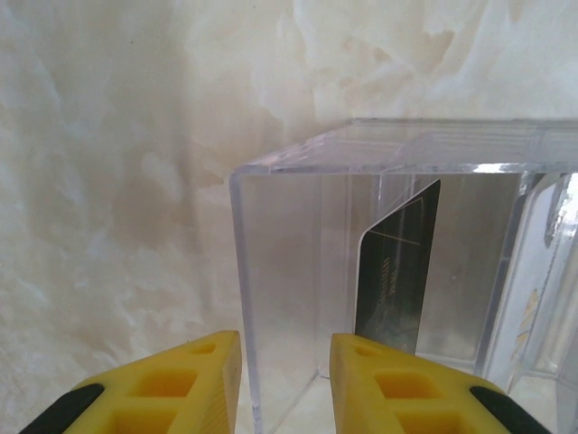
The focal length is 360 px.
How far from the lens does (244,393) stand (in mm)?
212

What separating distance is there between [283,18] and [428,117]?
0.063 m

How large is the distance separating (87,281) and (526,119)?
0.229 m

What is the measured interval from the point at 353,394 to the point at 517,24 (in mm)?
118

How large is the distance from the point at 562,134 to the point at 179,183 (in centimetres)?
14.7

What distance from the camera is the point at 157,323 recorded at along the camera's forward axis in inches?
8.15

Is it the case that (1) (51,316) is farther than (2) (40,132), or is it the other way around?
(1) (51,316)

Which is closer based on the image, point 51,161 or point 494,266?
point 494,266

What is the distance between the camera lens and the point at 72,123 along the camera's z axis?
6.60 inches

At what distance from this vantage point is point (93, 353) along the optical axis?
236 mm

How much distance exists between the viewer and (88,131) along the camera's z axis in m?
0.167

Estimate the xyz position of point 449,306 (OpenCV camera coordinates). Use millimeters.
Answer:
(71, 37, 152)

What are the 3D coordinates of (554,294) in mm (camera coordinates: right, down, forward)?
(107, 29, 138)

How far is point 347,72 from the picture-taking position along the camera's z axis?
0.418 feet

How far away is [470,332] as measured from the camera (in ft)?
0.507

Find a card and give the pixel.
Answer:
[397,271]

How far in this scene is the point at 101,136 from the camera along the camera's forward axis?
166 mm

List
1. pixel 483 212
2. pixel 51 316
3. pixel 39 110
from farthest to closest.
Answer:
pixel 51 316
pixel 39 110
pixel 483 212
